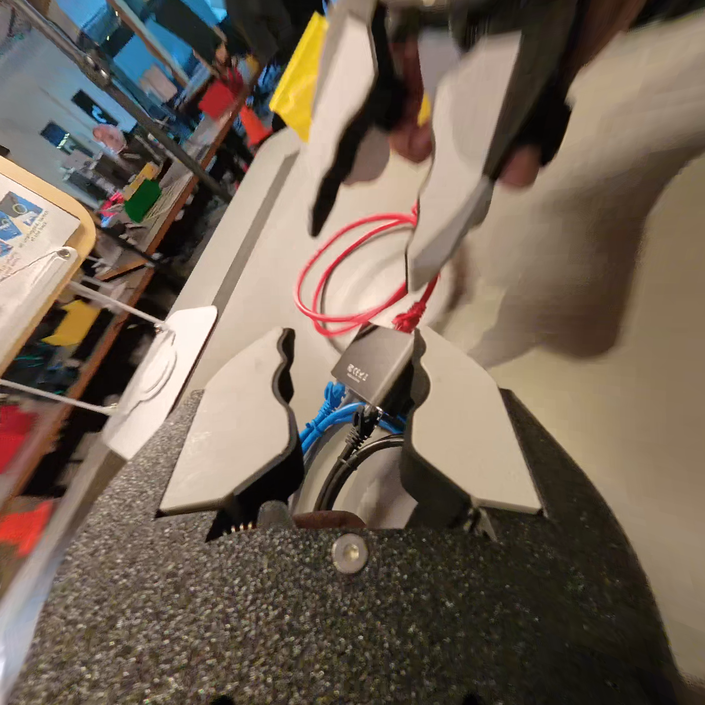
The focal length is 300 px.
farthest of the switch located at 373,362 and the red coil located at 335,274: the red coil
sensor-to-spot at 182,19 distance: 79.9 in
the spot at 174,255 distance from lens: 64.1 in
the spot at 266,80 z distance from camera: 189.3 in
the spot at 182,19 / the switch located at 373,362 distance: 124.5 in
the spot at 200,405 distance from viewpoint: 3.3 in
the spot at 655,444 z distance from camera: 5.3 in
